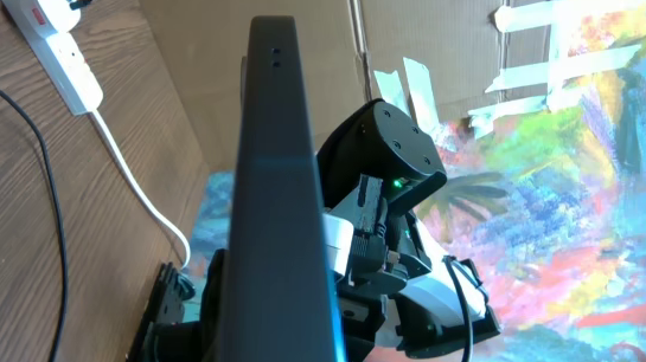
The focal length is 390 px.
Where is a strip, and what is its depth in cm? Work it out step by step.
Location: (589, 63)
Opposite edges: (492, 82), (631, 56)
Size in the image = √((631 - 492)² + (82 - 56)²) = 141 px
True size ≈ 30.7 cm
Distance from the camera = focal length × true size / size in the image = 390 × 30.7 / 141 = 84.9 cm
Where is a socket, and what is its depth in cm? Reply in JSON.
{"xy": [59, 56], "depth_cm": 47.3}
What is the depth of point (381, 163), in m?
0.23
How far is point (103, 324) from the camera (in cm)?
48.7
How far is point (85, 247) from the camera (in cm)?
48.6
